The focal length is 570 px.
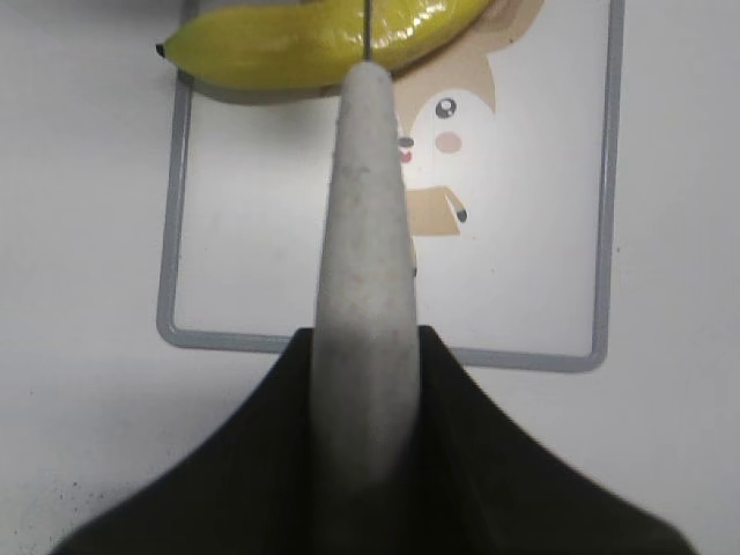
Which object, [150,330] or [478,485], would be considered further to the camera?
[150,330]

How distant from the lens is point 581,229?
301 millimetres

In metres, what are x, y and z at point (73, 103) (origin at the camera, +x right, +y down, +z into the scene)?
(-0.150, -0.077, 0.288)

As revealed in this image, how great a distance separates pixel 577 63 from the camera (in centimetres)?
30.2

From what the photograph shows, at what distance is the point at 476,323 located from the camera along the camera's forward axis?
0.966 feet

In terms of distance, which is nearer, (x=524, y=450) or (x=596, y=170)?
(x=524, y=450)

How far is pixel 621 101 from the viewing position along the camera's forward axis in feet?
1.000

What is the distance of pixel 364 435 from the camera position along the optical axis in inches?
3.55

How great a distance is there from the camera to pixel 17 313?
0.283 metres

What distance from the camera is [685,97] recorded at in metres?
0.307

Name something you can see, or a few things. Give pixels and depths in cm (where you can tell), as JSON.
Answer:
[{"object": "handle", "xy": [364, 231]}, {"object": "banana", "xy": [290, 47], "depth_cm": 26.4}]

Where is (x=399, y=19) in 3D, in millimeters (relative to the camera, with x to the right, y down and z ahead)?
(13, -114, 274)

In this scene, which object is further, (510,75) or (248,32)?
(510,75)

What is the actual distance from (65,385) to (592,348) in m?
0.268

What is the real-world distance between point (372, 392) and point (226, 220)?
8.38 inches

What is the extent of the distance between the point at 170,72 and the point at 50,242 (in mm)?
104

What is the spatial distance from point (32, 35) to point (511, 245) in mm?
266

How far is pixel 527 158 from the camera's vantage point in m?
0.299
